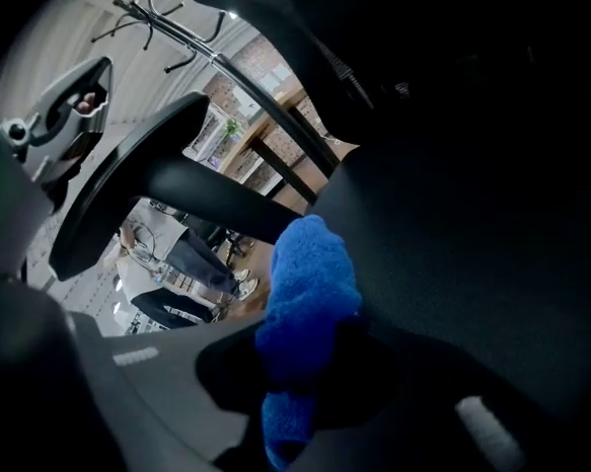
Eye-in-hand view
**Question:** does the point at column 259, row 201 exceed 80 mm in distance from the camera
True or false?
**Answer:** true

**Question:** does the point at column 211, row 316 exceed 2000 mm in distance from the camera
True or false?
**Answer:** false

**Question:** does the point at column 224, row 278 exceed 1700 mm in distance from the camera
True or false?
**Answer:** false

**Question:** does the point at column 317, row 345 exceed 100 mm in distance from the camera
True or false?
**Answer:** false

**Question:** does the point at column 322, row 158 exceed 610 mm in distance from the camera
True or false?
**Answer:** false

